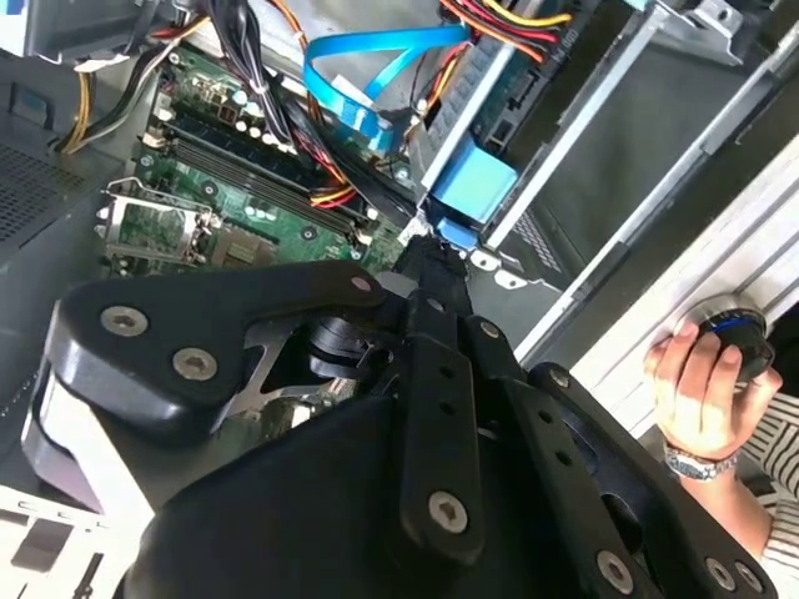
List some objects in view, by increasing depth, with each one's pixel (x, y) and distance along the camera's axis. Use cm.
1. blue ribbon cable: [355, 115], 16.7 cm
2. black cable bundle: [236, 24], 22.6 cm
3. black cable bundle: [387, 196], 27.7 cm
4. black cable bundle: [129, 99], 30.7 cm
5. green motherboard: [252, 227], 36.2 cm
6. silver wristwatch: [688, 466], 47.4 cm

